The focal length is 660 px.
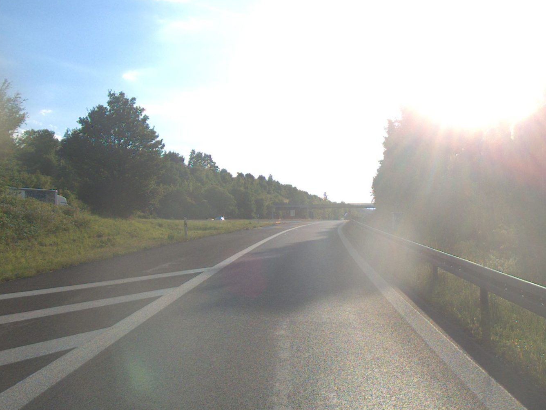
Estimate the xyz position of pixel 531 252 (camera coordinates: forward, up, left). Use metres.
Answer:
(16.36, -1.14, -6.53)

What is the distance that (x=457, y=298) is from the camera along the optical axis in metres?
10.4

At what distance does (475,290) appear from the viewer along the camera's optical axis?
10.8m

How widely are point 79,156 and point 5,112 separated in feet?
52.8

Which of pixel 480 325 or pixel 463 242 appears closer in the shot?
pixel 480 325

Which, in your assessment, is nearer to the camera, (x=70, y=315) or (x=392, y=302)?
(x=70, y=315)

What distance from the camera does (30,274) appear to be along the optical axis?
575 inches

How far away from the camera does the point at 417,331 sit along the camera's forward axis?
8133 millimetres

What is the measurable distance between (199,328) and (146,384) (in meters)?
2.51

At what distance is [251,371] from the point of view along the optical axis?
20.1ft

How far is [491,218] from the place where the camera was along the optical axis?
848 inches

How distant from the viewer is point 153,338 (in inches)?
302

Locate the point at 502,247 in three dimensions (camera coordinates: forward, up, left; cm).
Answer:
(1815, -112, -643)

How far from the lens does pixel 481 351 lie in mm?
7053

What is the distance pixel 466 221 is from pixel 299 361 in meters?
18.0

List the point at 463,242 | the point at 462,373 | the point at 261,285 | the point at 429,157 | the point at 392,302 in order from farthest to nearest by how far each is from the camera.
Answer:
the point at 429,157 → the point at 463,242 → the point at 261,285 → the point at 392,302 → the point at 462,373

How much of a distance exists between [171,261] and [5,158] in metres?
9.66

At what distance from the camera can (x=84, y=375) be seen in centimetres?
609

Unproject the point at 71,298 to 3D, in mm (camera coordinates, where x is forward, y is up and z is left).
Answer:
(11036, -1460, 3303)

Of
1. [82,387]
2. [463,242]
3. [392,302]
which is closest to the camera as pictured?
[82,387]

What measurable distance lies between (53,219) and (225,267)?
11.9 m

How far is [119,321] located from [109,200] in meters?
34.0

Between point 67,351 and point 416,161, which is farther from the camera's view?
point 416,161
